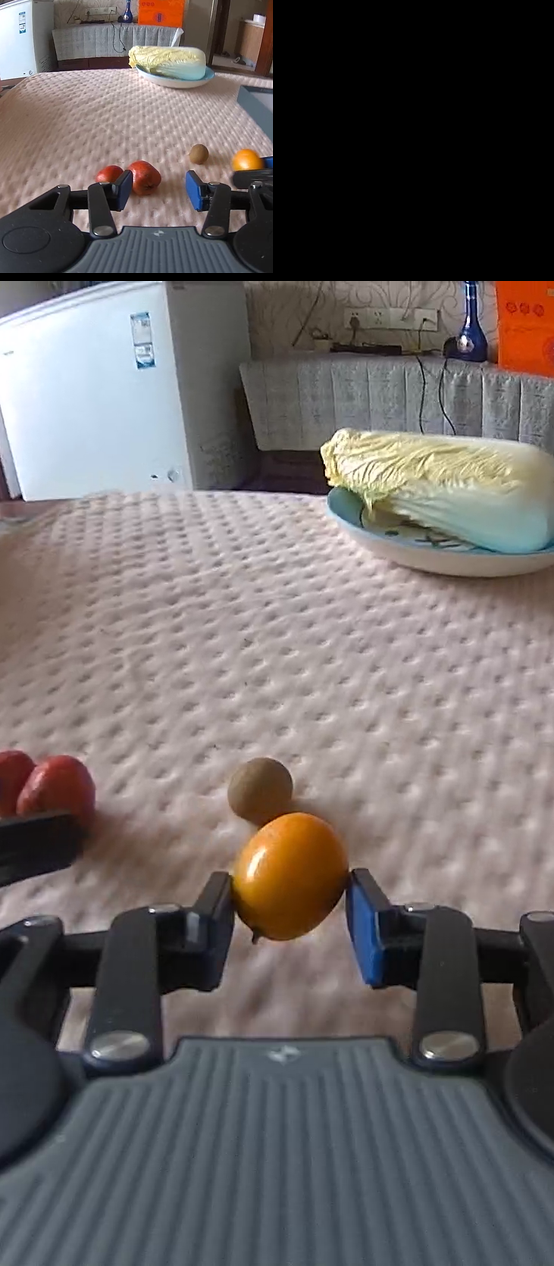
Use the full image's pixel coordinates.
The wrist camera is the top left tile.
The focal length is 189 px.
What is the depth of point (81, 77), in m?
0.452
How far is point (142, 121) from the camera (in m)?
0.308
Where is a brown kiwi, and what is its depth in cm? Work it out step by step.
Pixel: (198, 153)
Opposite edges: (198, 144), (198, 164)
Apparent size = 164 - 144 = 20 px
Actual size ≈ 2.6 cm
Distance from the camera = focal length × actual size / apparent size = 189 × 2.6 / 20 = 24.6 cm
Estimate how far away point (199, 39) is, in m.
2.016
